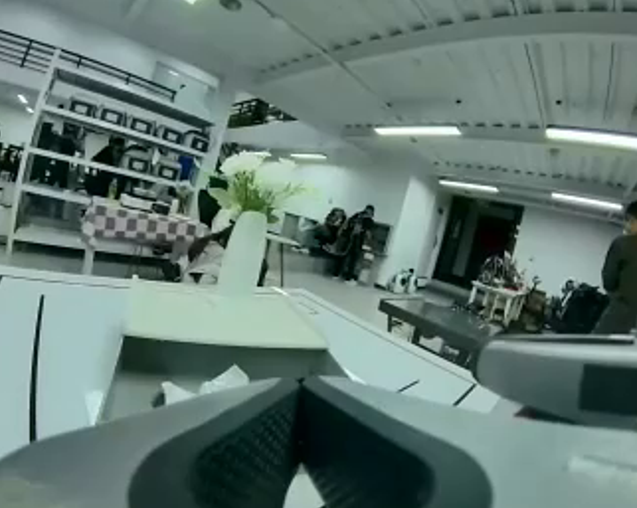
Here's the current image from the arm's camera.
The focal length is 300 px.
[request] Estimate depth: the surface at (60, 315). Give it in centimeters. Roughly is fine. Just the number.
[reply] 31
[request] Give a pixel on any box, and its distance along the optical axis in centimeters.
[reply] (214, 344), 27 cm
